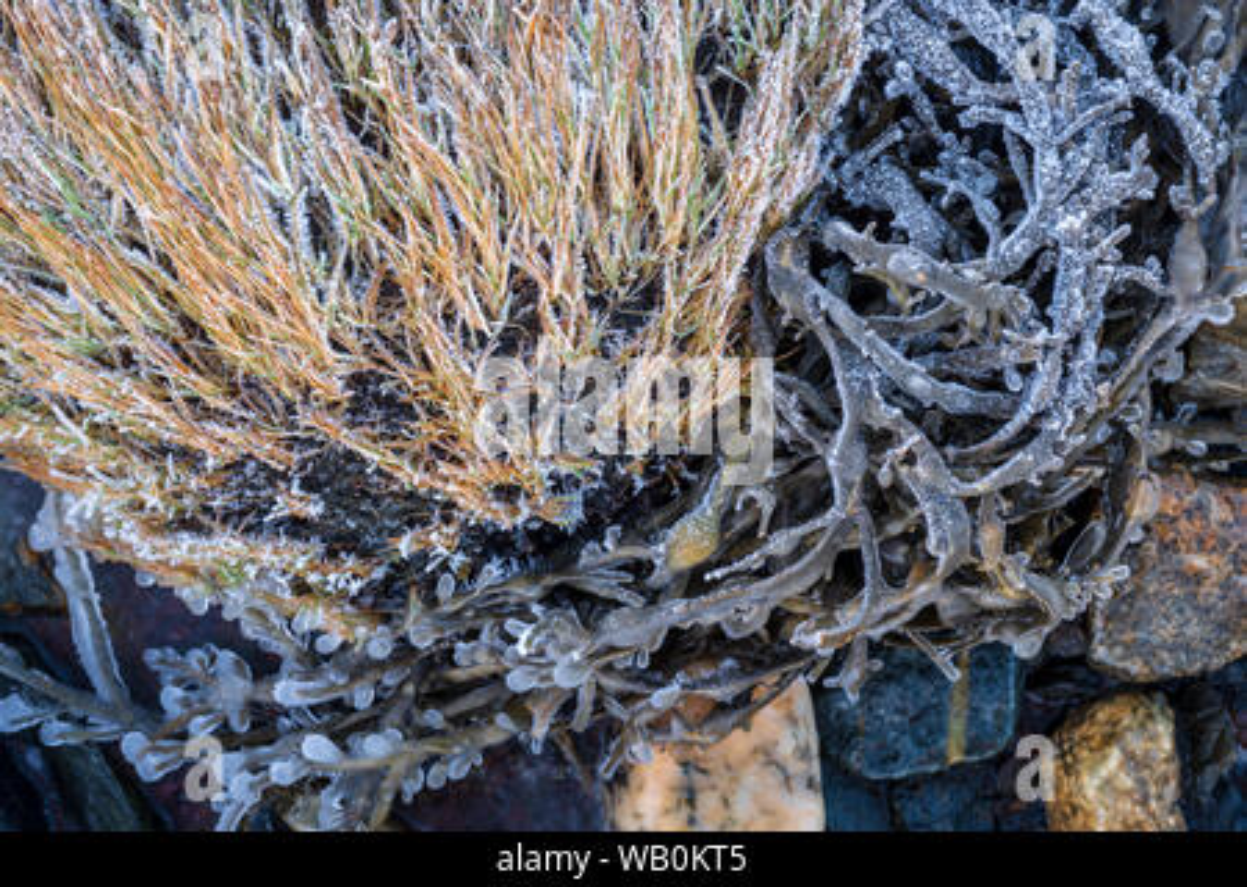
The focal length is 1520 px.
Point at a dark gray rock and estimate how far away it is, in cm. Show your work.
Location: (921, 713)
Opposite edges: (821, 741), (1018, 691)
Size in pixels = sqrt((1018 - 821)^2 + (741 - 691)^2) = 203 px
Actual size ≈ 6.8 cm
Depth = focal length * actual size / size in pixels = 1520 * 6.8 / 203 = 50.9 cm
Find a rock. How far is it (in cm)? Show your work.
Location: (732, 777)
Opposite edges: (613, 816), (816, 752)
Size in pixels = sqrt((816 - 613)^2 + (816 - 752)^2) = 213 px
Actual size ≈ 6.9 cm
Depth = focal length * actual size / size in pixels = 1520 * 6.9 / 213 = 49.2 cm
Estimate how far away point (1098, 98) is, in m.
0.419
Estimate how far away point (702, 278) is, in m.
0.412
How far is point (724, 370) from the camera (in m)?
0.423
